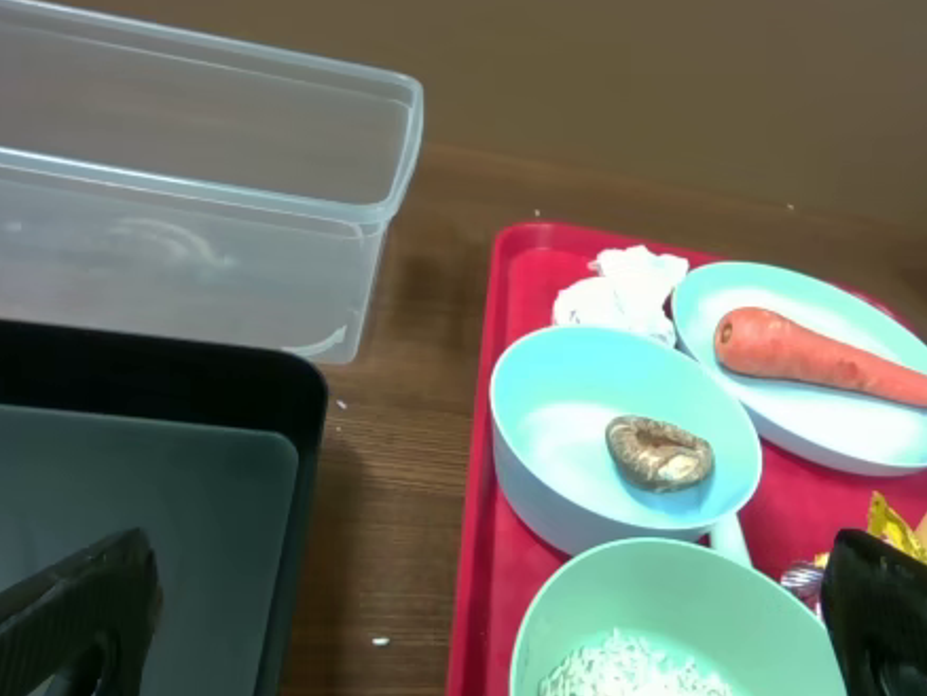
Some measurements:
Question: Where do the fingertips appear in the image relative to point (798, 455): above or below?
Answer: below

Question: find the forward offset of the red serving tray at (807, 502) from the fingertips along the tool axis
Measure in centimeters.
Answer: 19.6

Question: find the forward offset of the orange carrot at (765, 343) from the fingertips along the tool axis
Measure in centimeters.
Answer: 26.8

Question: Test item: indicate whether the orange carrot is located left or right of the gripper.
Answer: right

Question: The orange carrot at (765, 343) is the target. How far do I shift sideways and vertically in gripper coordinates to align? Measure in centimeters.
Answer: right by 15.1, down by 10.8

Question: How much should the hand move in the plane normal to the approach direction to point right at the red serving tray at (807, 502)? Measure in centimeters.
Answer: right by 15.6, down by 15.9

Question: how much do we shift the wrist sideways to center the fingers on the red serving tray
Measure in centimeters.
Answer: right by 15.6

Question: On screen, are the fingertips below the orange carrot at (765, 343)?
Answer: yes

